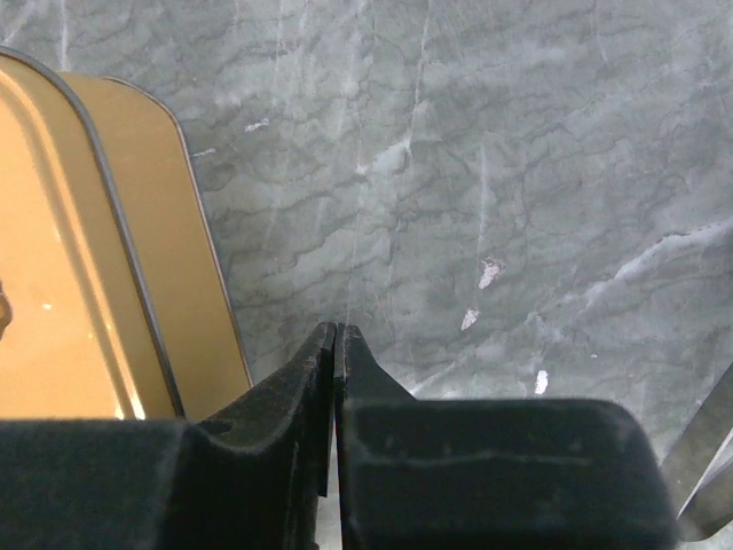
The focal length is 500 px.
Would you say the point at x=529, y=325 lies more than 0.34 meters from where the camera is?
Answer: no
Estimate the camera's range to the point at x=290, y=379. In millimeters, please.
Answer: Somewhere near 98 millimeters.
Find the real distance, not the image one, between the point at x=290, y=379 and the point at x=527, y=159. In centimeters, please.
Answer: approx 9.1 centimeters
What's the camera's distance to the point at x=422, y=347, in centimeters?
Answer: 15.6 centimeters or so.
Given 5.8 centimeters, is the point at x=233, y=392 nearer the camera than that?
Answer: no
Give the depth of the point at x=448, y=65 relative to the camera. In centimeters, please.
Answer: Around 13.5 centimeters.
